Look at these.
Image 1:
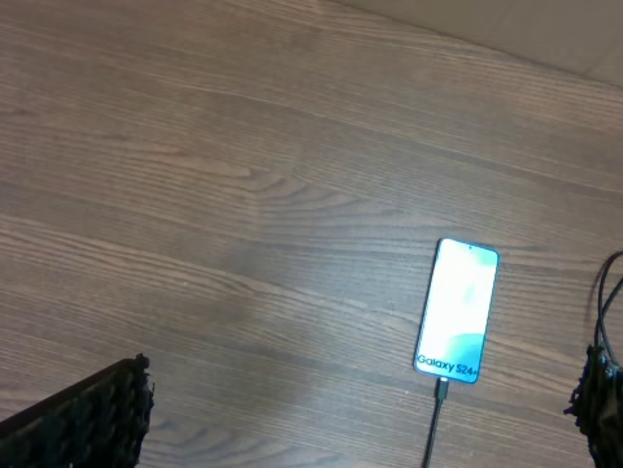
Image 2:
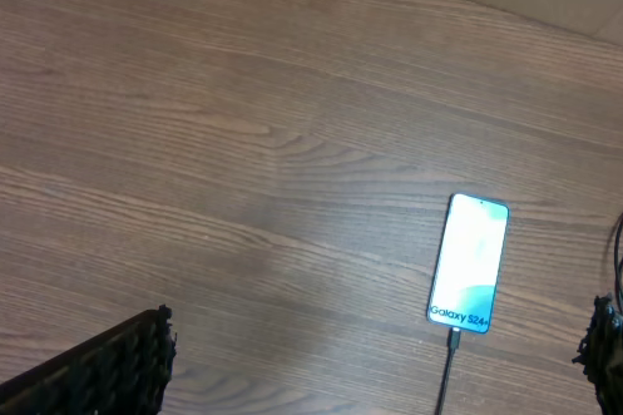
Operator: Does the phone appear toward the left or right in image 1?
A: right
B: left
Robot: A
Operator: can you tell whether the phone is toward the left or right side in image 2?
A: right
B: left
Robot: A
